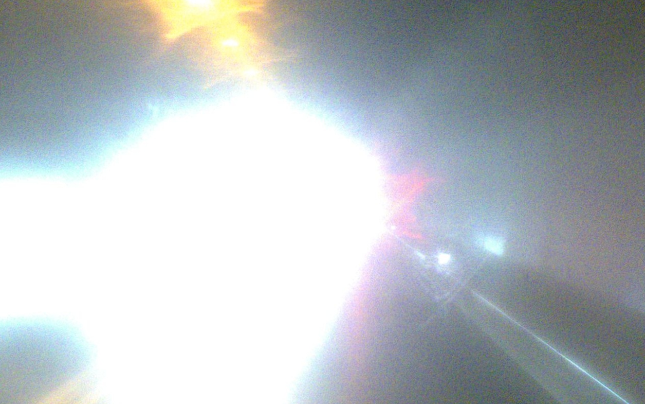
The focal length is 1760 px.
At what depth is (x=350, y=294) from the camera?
35.7 meters

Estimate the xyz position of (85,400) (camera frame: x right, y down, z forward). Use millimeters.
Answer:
(-1697, 1408, 12659)

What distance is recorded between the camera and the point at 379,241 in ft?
117

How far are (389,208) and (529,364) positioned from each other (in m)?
20.4

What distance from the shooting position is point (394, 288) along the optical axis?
116 feet

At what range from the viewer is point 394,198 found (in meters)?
35.5

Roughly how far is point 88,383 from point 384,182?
2264 cm

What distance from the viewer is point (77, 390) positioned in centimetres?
1307

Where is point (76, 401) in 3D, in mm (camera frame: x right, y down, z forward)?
(-1726, 1387, 12390)

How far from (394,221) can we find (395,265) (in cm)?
89

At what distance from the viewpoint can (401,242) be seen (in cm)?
3562

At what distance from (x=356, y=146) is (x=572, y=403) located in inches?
910

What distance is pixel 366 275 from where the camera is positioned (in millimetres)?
35555

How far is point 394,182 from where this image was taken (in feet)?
116

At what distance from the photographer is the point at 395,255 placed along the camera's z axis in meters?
35.6

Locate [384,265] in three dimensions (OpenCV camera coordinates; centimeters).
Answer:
(125, 128, 3558)
